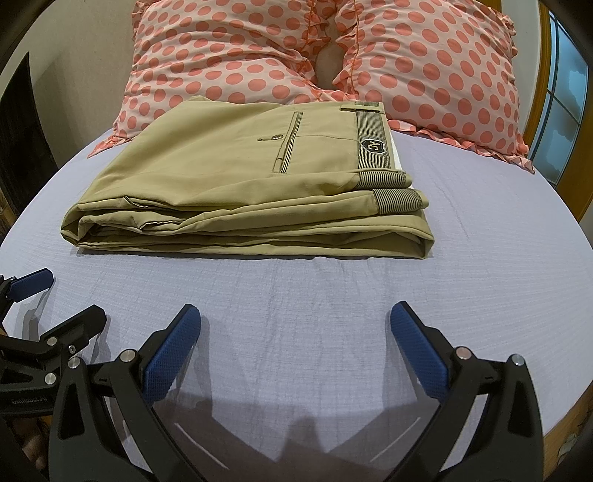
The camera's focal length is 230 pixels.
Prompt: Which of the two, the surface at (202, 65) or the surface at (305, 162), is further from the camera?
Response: surface at (202, 65)

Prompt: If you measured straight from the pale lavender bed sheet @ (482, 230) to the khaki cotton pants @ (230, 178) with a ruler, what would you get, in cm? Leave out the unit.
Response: 21.5

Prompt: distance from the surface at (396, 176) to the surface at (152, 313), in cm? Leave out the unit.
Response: 17.2

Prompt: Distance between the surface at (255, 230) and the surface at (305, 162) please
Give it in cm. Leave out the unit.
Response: 7.0

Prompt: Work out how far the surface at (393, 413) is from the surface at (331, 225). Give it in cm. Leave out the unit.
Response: 10.8

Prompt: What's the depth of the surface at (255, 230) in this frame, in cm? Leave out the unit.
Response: 13.6

